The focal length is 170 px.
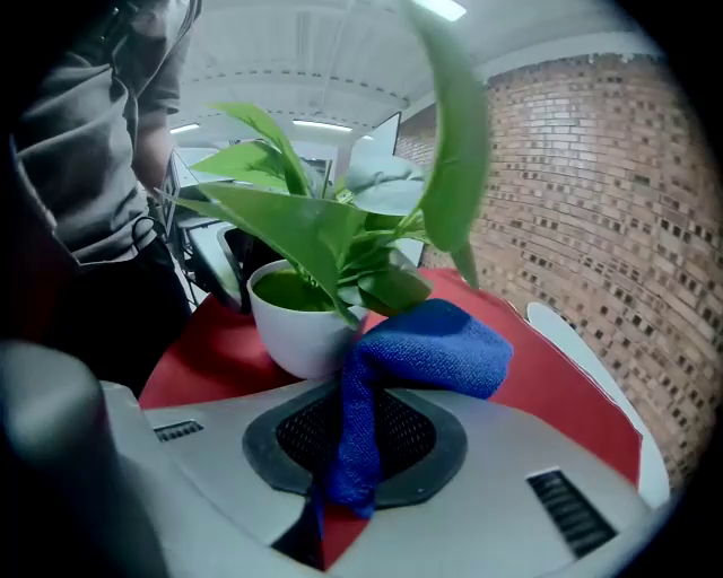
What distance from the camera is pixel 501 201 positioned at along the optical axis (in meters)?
1.049

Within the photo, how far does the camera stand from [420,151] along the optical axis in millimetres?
1998

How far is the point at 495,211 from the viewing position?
111.3 centimetres

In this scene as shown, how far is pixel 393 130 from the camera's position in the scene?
1.173 meters

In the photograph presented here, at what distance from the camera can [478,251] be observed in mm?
1305

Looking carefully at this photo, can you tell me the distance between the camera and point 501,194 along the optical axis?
1.039 metres

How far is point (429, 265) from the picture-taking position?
1966 millimetres

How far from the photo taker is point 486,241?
48.20 inches

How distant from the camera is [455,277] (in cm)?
48.5

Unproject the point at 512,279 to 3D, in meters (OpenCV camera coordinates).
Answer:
(1.163, -0.055, 1.007)
